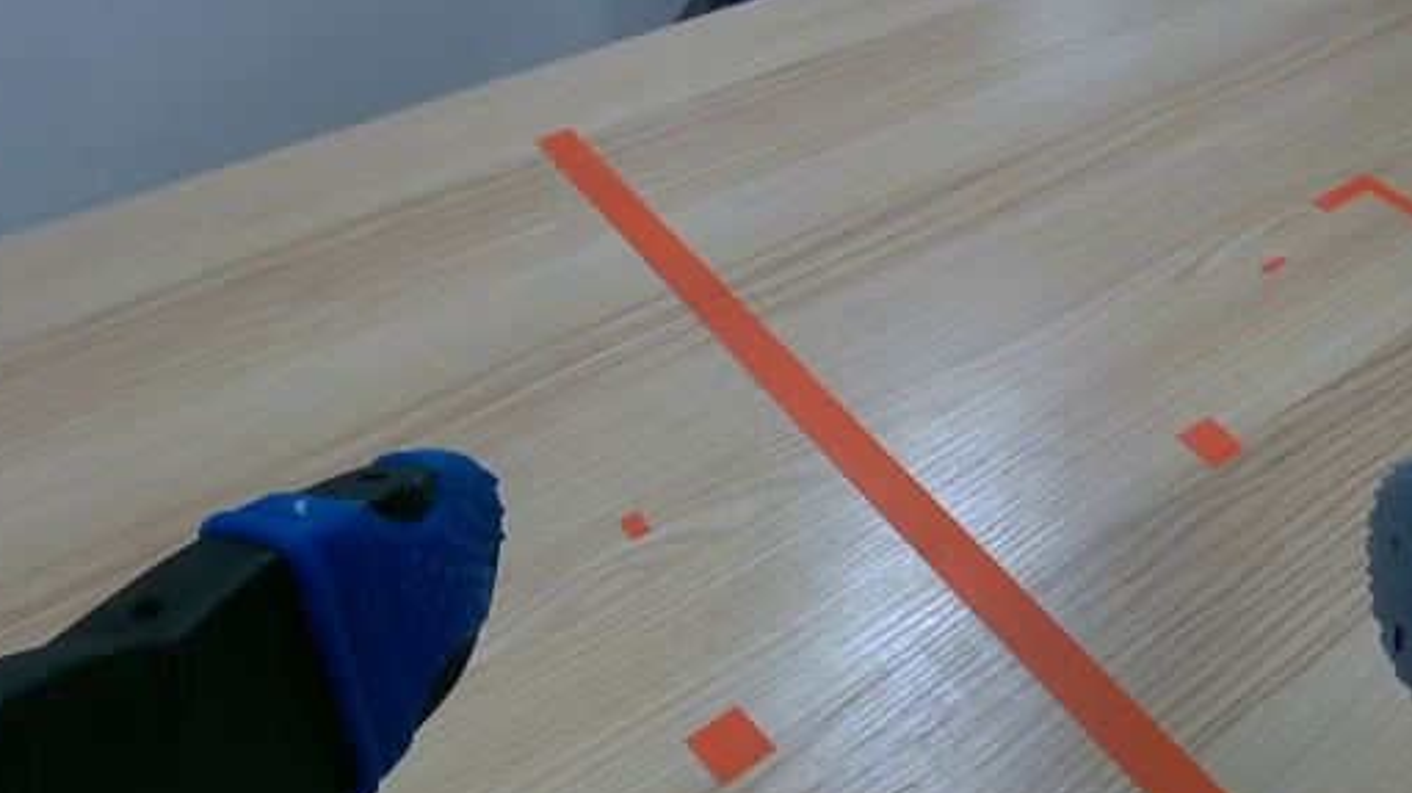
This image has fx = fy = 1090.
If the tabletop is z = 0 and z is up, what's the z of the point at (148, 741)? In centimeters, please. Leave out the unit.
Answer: 23.5
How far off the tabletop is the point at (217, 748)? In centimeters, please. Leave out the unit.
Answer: 22.9
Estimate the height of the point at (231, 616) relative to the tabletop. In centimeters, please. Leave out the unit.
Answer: 23.5
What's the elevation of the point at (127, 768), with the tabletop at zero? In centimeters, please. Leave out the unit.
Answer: 23.6
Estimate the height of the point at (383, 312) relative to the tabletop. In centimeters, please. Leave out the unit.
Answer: 0.0
